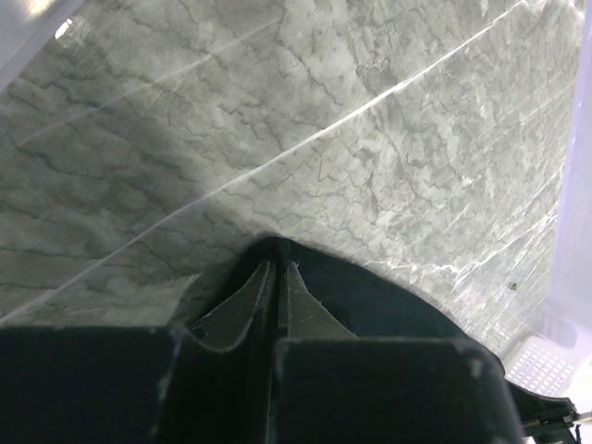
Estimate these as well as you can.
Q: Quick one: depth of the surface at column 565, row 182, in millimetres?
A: 376
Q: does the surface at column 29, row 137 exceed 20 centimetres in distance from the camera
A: nope
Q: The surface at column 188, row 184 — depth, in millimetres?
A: 115
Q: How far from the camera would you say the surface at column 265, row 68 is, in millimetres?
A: 112
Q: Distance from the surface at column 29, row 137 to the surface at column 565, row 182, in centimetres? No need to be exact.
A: 45
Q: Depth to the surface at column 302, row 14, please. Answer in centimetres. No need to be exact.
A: 11
